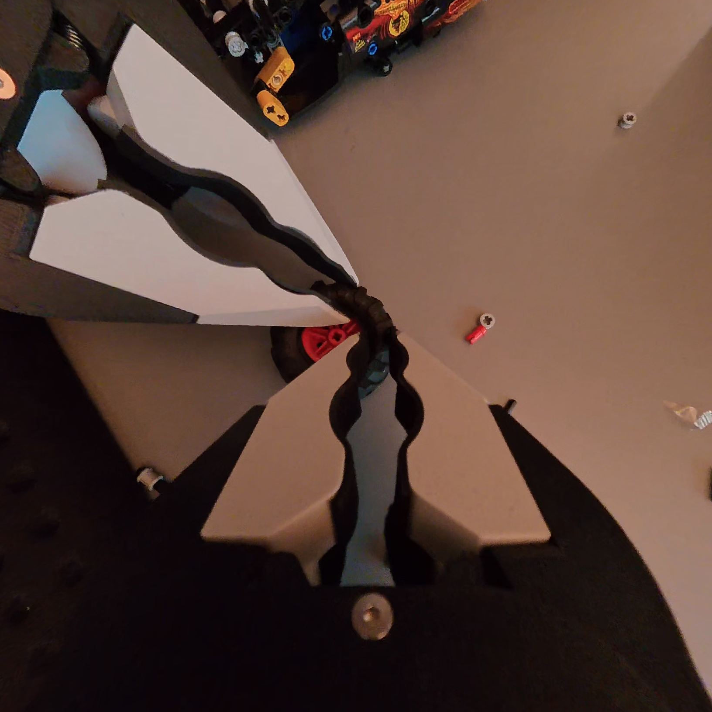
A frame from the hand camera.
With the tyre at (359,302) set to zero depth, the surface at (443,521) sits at -8.8 cm.
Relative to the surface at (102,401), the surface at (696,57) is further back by 2.8 cm.
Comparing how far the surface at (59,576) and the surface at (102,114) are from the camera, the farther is the surface at (59,576).
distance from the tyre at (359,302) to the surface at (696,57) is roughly 25.8 cm
